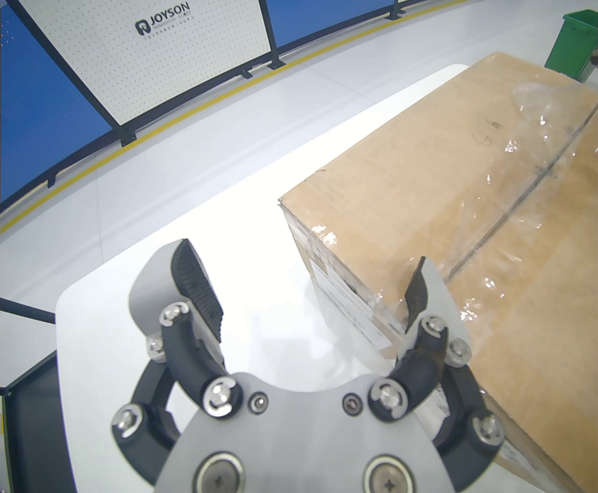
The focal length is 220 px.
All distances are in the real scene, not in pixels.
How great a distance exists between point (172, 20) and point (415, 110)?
7.350 ft

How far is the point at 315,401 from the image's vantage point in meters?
0.058

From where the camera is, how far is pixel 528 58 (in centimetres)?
158.8

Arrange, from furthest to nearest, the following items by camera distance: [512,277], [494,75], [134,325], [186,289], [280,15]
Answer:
[280,15], [134,325], [494,75], [512,277], [186,289]

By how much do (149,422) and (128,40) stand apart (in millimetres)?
2356

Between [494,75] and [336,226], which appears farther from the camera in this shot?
[494,75]

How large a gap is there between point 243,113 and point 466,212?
198.0 cm

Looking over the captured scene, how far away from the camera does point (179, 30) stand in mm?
1533

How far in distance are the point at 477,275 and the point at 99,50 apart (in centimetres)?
239.7

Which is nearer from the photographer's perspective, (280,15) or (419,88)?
(419,88)

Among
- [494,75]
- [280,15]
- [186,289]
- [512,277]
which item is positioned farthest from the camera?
[280,15]

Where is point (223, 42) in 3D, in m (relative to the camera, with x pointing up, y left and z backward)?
(1.669, 0.674, -1.727)

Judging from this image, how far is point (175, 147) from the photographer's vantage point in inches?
65.33

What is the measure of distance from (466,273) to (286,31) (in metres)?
2.633

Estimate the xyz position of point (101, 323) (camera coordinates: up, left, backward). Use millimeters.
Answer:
(-120, 316, -328)

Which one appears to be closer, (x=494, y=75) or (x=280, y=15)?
(x=494, y=75)

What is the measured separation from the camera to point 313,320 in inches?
11.17

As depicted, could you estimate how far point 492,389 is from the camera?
96 millimetres

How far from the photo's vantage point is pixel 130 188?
4.959ft

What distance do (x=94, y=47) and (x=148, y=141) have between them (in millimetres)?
665

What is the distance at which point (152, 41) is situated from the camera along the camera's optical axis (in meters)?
1.494

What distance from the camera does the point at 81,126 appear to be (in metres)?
1.622

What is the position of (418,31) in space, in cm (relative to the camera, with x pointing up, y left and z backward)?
(207.6, -109.2, -198.7)
